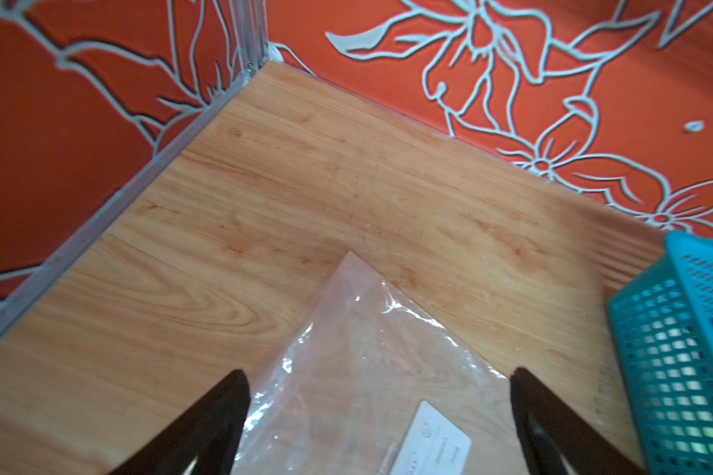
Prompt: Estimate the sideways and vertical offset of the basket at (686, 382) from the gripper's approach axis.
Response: 281 millimetres to the right and 136 millimetres down

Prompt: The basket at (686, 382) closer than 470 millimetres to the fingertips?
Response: yes

